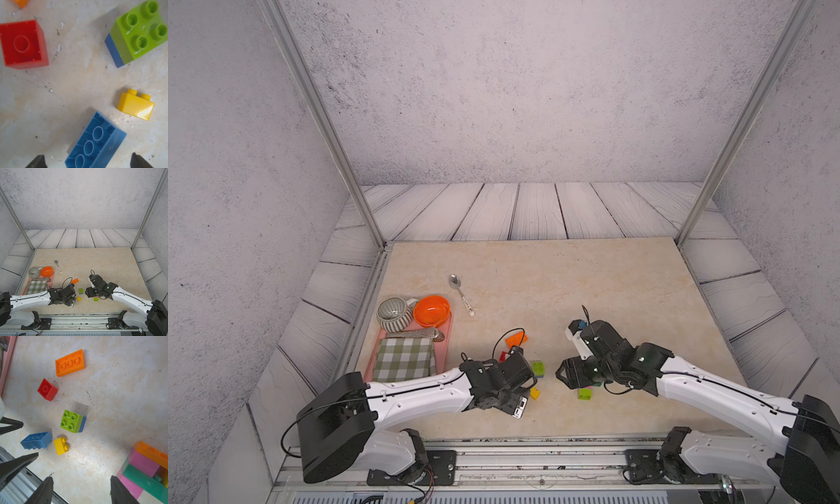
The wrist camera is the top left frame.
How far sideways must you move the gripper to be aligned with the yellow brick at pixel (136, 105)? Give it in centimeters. right by 5.0 centimeters
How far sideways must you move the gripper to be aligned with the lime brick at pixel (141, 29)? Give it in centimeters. right by 4.0 centimeters
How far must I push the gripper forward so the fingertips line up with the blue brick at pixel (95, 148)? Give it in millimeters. 6 millimeters
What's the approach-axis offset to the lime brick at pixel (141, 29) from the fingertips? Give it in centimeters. 2.7 centimeters
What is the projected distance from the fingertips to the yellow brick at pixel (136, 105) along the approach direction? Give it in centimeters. 2.9 centimeters
